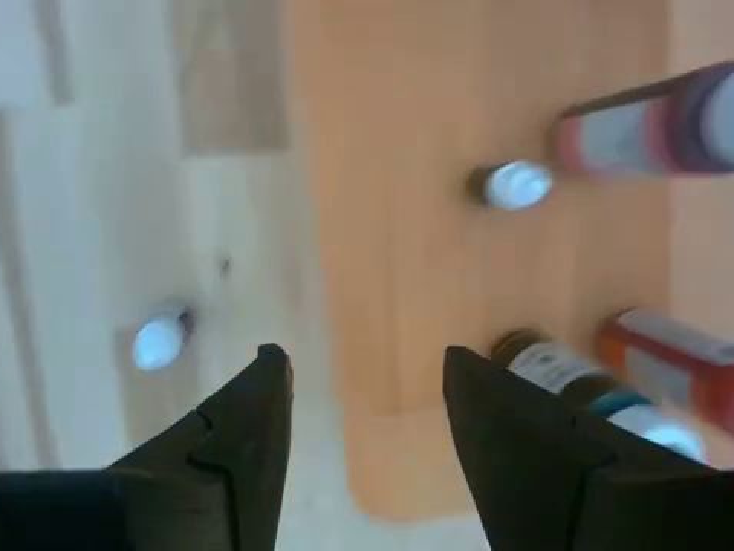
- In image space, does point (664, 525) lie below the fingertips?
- Yes.
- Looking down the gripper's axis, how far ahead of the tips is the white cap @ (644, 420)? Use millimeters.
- Looks like 36 millimeters.
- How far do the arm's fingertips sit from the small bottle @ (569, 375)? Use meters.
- About 0.116 meters straight-line.
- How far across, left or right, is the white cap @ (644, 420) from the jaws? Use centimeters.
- For the white cap @ (644, 420): 9.3 centimeters to the right.
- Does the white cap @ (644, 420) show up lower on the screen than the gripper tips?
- Yes.
